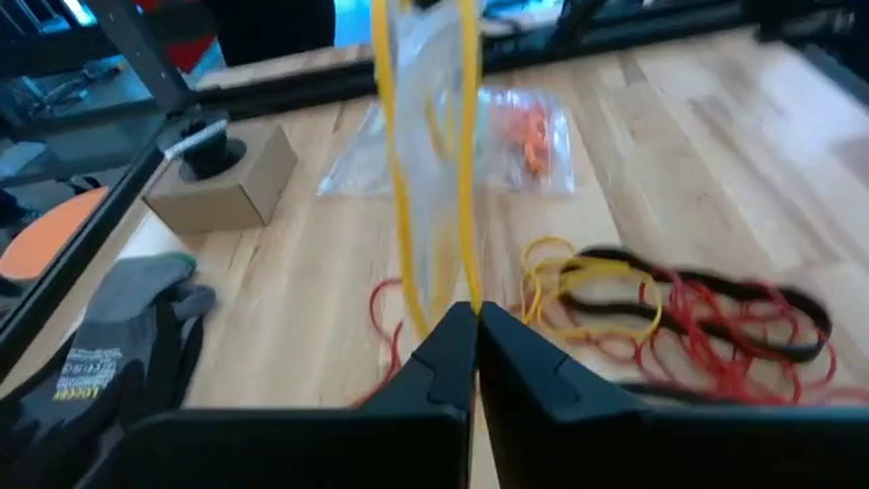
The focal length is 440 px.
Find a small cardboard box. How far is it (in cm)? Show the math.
Location: (224, 203)
Edges: (167, 224), (291, 148)
Size in the image = √((291 − 167)² + (224 − 148)²) = 145 px
Actual size ≈ 14.1 cm
Depth = focal length × actual size ÷ size in the image = 440 × 14.1 ÷ 145 = 42.8 cm
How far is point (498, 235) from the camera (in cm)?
35.2
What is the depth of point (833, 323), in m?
0.252
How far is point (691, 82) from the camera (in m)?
0.443
